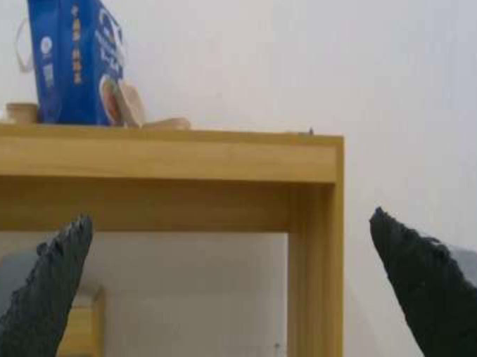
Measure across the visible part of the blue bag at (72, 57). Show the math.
Actual span ~ 27.1 cm
Endpoints: (34, 61), (122, 53)
Span in the image = sqrt((122 - 34)**2 + (61 - 53)**2) = 88 px
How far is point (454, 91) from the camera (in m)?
1.492
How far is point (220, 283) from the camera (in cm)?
143.2
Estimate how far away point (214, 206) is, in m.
1.320
